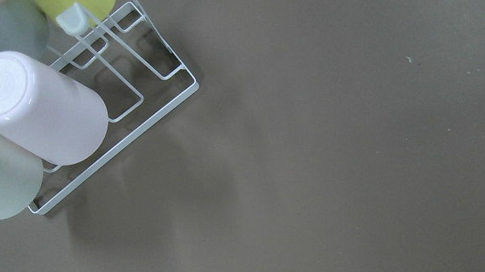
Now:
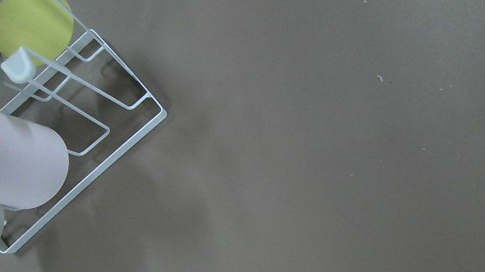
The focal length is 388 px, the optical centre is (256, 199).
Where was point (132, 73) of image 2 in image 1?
[168, 45]
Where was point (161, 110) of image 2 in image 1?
[194, 82]
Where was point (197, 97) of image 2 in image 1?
[229, 71]
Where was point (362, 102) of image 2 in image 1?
[391, 82]
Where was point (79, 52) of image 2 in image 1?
[118, 22]
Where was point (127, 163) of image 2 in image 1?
[159, 132]
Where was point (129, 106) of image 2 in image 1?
[163, 77]
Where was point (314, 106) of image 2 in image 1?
[343, 84]
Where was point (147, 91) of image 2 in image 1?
[181, 63]
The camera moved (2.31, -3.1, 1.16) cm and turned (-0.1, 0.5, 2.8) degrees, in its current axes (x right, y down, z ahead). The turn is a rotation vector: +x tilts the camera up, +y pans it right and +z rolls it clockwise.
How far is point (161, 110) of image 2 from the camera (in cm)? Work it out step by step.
In image 1: (194, 82)
Lens distortion: small
Corrected for the turn = (194, 82) rotated by (0.1, -0.5, -2.8) degrees = (185, 84)
Disparity in y = 84 - 110 = -26 px
Pixels from centre = 84 - 199 = -115 px
Depth = (focal length × move down - pixels from centre × move ahead) / disparity = (388 × (-3.1) - (-115) × 1.16) / (-26) = (-1202.8 - (-133.4)) / (-26) = -1069.4 / (-26) = 41.1 cm
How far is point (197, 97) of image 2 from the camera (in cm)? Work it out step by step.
In image 1: (229, 71)
Lens distortion: small
Corrected for the turn = (229, 71) rotated by (0.1, -0.5, -2.8) degrees = (219, 72)
Disparity in y = 72 - 97 = -25 px
Pixels from centre = 72 - 199 = -127 px
Depth = (focal length × move down - pixels from centre × move ahead) / disparity = (388 × (-3.1) - (-127) × 1.16) / (-25) = (-1202.8 - (-147.32)) / (-25) = -1055.48 / (-25) = 42.2 cm
